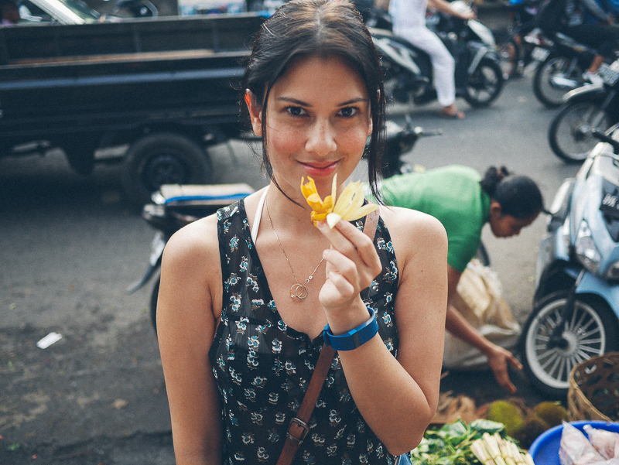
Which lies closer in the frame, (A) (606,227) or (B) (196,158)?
(A) (606,227)

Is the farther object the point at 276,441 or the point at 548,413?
the point at 548,413

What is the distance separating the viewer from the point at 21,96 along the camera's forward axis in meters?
4.72

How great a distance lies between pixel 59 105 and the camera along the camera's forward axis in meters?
4.83

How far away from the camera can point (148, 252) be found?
4.69m

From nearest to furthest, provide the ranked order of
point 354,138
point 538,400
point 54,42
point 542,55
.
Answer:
point 354,138
point 538,400
point 54,42
point 542,55

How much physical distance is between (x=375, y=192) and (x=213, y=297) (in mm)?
518

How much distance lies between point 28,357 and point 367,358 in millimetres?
3151

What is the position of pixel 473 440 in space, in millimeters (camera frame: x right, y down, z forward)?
(714, 904, 2203)

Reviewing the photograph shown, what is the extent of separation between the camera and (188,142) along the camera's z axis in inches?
195

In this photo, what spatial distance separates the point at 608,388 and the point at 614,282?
63 centimetres

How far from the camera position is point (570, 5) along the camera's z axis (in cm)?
758

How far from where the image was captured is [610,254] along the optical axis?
107 inches

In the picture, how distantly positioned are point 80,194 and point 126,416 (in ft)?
11.7

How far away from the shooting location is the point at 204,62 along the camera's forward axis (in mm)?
4828

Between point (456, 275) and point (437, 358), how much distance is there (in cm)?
145

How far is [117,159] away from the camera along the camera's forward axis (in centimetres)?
538

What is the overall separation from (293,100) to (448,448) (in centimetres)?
179

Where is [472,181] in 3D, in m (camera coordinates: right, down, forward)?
(0.93, -0.29, 2.90)

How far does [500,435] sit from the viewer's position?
2.31m

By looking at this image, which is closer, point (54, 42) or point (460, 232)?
point (460, 232)

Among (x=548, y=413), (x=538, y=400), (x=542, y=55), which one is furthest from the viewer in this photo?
(x=542, y=55)

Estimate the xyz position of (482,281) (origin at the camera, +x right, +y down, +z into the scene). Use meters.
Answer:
(1.14, 0.32, 3.35)
